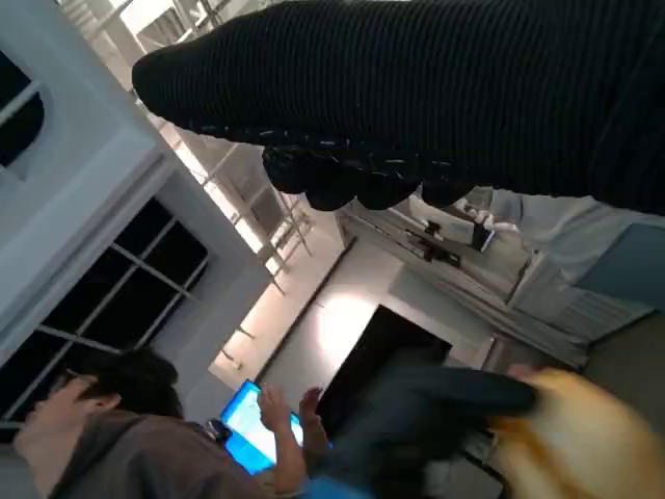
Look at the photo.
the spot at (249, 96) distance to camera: 8 cm
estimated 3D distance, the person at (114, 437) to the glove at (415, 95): 64 cm
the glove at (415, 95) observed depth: 6 cm
